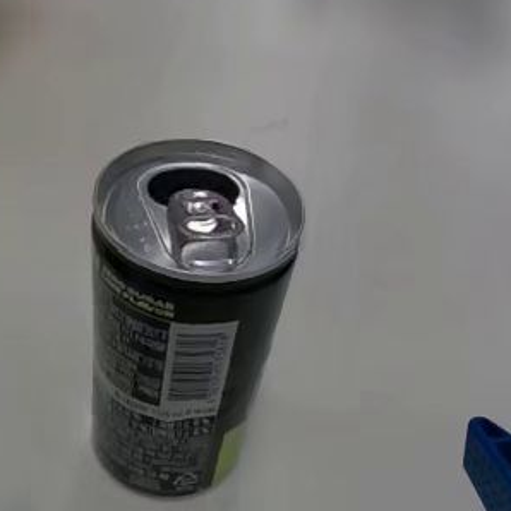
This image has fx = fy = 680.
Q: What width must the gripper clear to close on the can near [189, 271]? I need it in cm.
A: It measures about 4.6 cm.
